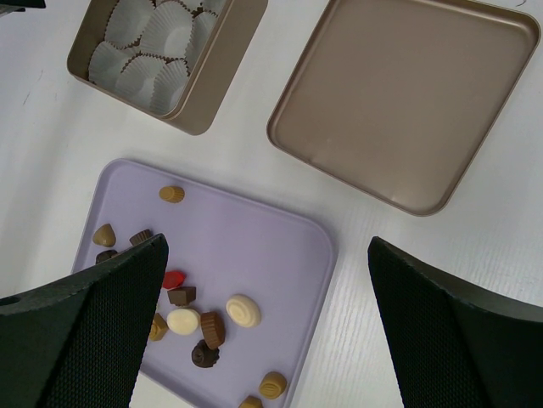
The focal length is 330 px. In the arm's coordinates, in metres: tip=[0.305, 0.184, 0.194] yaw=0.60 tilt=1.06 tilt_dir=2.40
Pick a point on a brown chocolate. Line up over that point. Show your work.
Brown chocolate: pixel (181, 297)
Spot straight below the gripper: (339, 248)
Error right in the image ≈ -0.160 m
Error up in the image ≈ -0.052 m
Image right, in the arm's axes = (cos(yaw), sin(yaw)) = (cos(0.60), sin(0.60)) = (0.825, 0.565)
Image up, in the arm's axes = (-sin(yaw), cos(yaw)) = (-0.565, 0.825)
Move = error right × image right + error up × image up = -0.160 × (0.825, 0.565) + (-0.052) × (-0.565, 0.825) = (-0.103, -0.133) m
New position = tip + move = (0.305, 0.184) + (-0.103, -0.133) = (0.202, 0.051) m
Distance to move = √((-0.103)² + (-0.133)²) = 0.168 m
Lined up to begin with (within 0.02 m)? 0.168 ≥ 0.02, so no
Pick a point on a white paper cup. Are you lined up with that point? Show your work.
White paper cup: pixel (134, 85)
Spot straight below the gripper: (339, 248)
Error right in the image ≈ -0.235 m
Error up in the image ≈ 0.192 m
Image right, in the arm's axes = (cos(yaw), sin(yaw)) = (cos(0.60), sin(0.60)) = (0.825, 0.565)
Image up, in the arm's axes = (-sin(yaw), cos(yaw)) = (-0.565, 0.825)
Move = error right × image right + error up × image up = -0.235 × (0.825, 0.565) + 0.192 × (-0.565, 0.825) = (-0.302, 0.026) m
New position = tip + move = (0.305, 0.184) + (-0.302, 0.026) = (0.003, 0.210) m
Distance to move = √((-0.302)² + 0.026²) = 0.303 m
Lined up (within 0.02 m)? 0.303 ≥ 0.02, so no
